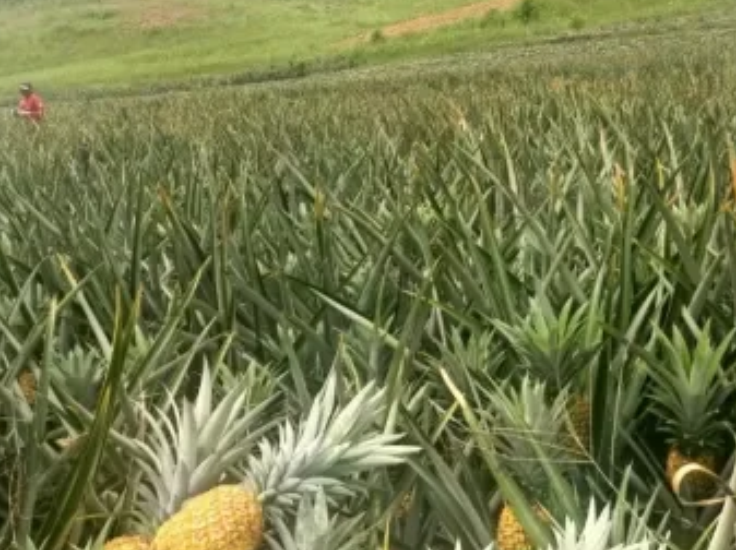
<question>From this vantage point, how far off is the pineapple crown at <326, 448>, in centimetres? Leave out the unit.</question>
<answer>157.2</answer>
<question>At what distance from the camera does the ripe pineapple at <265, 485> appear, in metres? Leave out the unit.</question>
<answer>1.551</answer>
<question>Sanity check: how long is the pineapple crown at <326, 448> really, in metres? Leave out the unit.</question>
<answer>0.170</answer>
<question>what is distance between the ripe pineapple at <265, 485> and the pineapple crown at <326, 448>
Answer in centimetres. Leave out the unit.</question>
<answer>7.8</answer>
